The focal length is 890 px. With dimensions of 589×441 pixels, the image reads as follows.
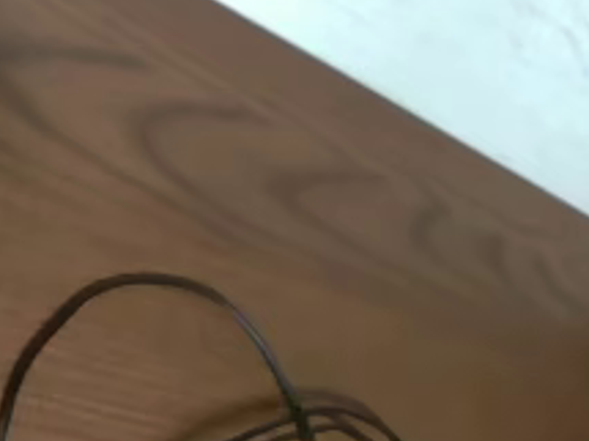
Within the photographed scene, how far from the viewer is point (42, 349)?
429 millimetres

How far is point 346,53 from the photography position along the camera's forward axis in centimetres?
61.7

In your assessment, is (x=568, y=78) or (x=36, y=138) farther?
(x=568, y=78)

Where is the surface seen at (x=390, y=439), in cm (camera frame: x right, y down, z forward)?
(6.4, 14.6, 58.2)

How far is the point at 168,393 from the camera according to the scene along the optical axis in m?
0.473

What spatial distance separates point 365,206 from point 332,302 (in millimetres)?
82

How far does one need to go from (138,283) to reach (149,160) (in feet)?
0.235

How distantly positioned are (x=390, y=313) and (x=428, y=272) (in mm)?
59

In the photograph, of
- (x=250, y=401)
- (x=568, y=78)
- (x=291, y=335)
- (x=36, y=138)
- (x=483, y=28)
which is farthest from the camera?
(x=568, y=78)

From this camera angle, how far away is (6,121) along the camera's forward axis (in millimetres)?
446

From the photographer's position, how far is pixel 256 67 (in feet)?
1.895

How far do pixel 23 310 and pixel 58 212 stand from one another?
0.180 feet

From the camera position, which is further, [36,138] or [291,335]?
[291,335]

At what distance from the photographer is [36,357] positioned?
426 mm

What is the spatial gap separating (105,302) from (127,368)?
0.036 m

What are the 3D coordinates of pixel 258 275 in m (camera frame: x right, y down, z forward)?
(-0.021, 0.034, 0.537)

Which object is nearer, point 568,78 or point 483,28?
point 483,28

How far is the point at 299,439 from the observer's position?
0.529 m

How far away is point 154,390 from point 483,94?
338 millimetres

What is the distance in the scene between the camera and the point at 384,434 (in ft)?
1.907

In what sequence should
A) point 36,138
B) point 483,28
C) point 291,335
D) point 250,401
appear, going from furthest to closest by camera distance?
point 483,28 → point 291,335 → point 250,401 → point 36,138

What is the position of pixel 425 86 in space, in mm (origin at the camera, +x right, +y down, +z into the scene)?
(96, -96, 649)

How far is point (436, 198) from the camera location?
684 mm
